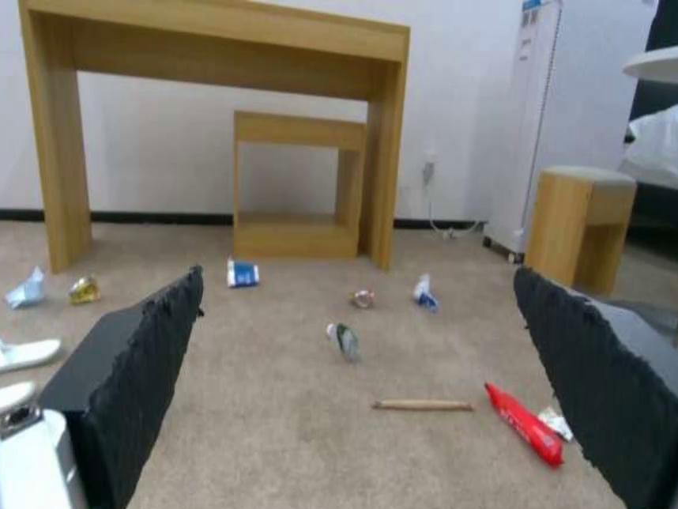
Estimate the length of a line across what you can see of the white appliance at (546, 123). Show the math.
Actual span ≈ 57.9 cm
Edges: (505, 116), (623, 136)
Apparent span = √((623 − 505)² + (136 − 116)²) = 120 px
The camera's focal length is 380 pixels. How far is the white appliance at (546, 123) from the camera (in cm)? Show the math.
Distance = focal length × actual span / apparent span = 380 × 57.9 / 120 = 183.3 cm
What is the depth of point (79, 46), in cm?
152.1
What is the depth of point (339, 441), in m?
0.82
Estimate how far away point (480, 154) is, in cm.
238.7
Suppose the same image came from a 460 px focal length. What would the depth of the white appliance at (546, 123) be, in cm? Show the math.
Distance = focal length × actual span / apparent span = 460 × 57.9 / 120 = 221.9 cm
